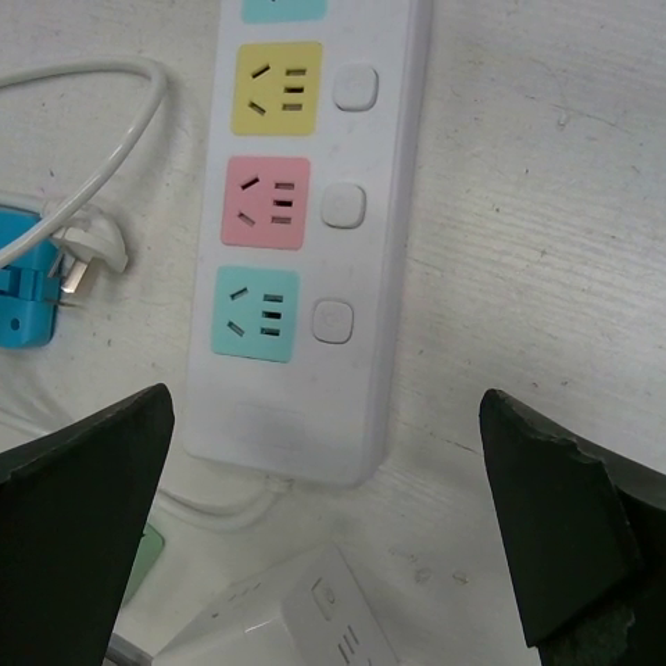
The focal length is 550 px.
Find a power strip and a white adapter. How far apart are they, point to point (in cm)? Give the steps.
Power strip: pixel (317, 77), depth: about 19.6 cm
White adapter: pixel (301, 613), depth: about 18.4 cm
Gap across the image: about 18.9 cm
Depth gap = 19.6 - 18.4 = 1.2 cm
Straight-line distance = sqrt(gap across the image^2 + depth gap^2) = sqrt(18.9^2 + 1.2^2) = 18.9 cm
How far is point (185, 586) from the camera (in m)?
0.254
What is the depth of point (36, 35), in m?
0.267
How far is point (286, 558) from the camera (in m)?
0.239
